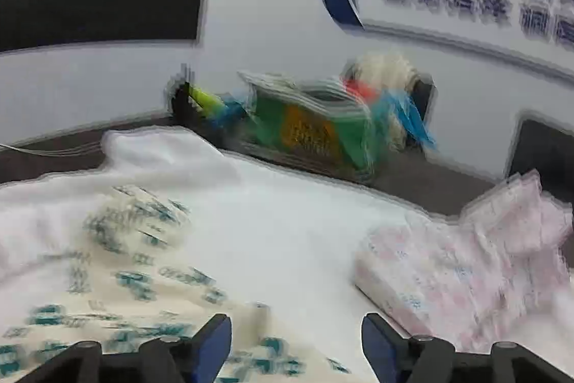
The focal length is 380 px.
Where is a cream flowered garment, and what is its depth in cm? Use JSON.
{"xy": [123, 297], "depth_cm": 31.7}
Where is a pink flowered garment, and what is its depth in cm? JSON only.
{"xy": [457, 281], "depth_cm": 33.8}
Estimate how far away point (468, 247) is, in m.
0.373
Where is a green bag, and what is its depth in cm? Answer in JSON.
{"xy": [316, 122], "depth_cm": 69.6}
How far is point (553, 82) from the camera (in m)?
1.872
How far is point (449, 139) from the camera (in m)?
2.353
